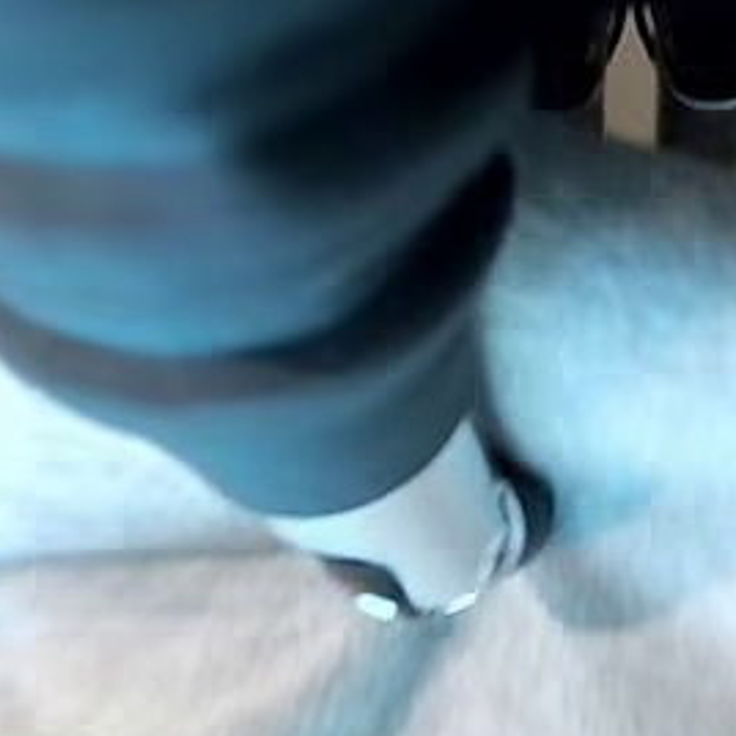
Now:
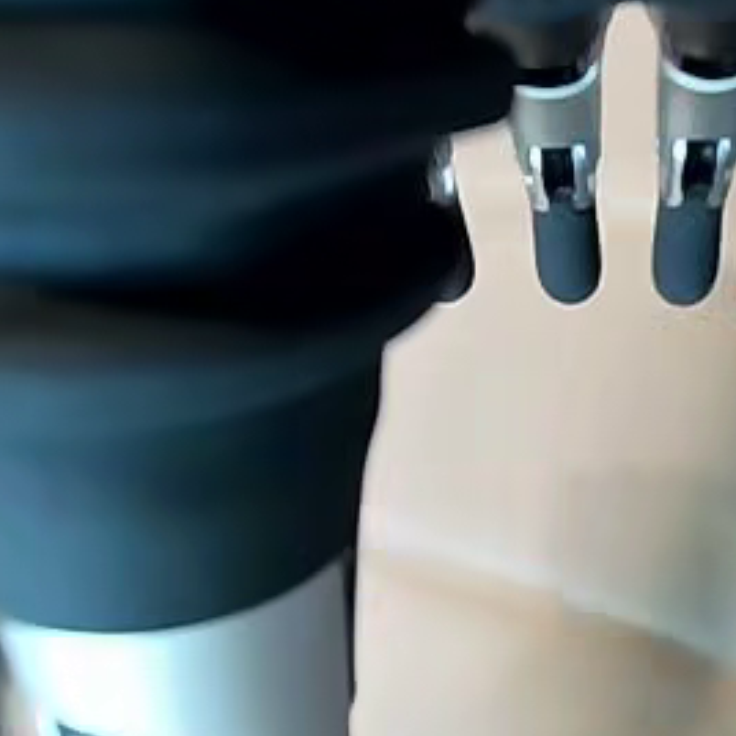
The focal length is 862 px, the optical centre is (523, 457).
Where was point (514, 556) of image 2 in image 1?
out of view
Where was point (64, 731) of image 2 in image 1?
on the gripper
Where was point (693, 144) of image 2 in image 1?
moved
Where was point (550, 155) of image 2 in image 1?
moved
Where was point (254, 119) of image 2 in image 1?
on the gripper
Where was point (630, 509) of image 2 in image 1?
out of view
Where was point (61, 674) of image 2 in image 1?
on the gripper
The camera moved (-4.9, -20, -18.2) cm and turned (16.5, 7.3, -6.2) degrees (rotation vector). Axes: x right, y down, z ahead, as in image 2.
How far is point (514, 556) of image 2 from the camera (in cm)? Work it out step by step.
Same point in image 1: out of view, so can't triangulate
Depth ≈ 37.4 cm
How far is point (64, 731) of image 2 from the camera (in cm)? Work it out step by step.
Same point in image 1: it moves with the camera, so can't triangulate
Depth ≈ 6.7 cm
